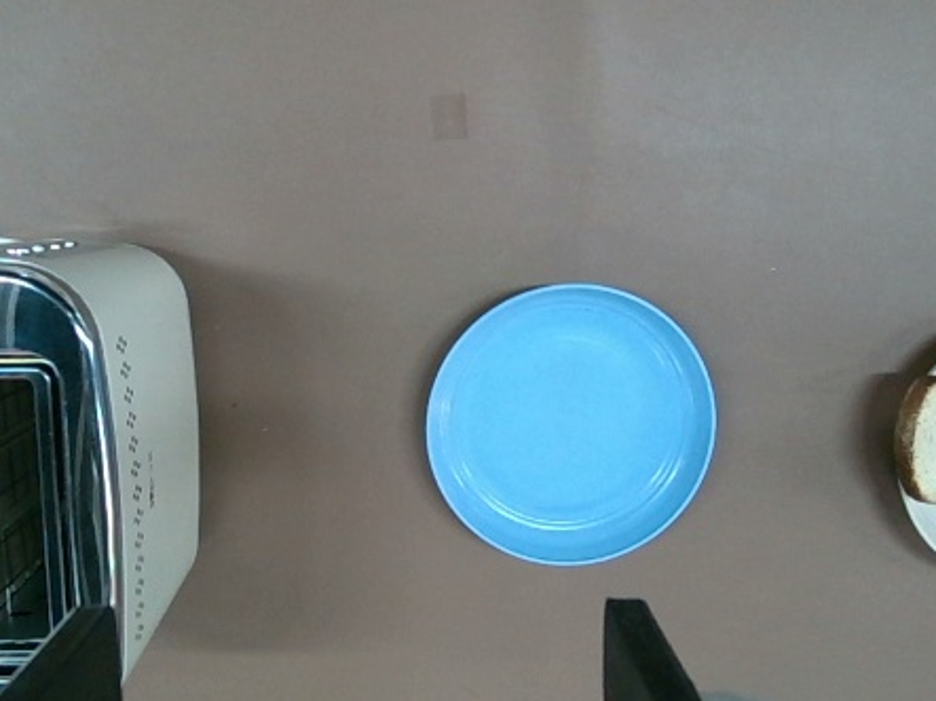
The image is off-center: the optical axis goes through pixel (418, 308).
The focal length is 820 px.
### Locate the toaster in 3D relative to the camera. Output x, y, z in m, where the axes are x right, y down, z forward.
[-0.175, 0.020, 0.380]

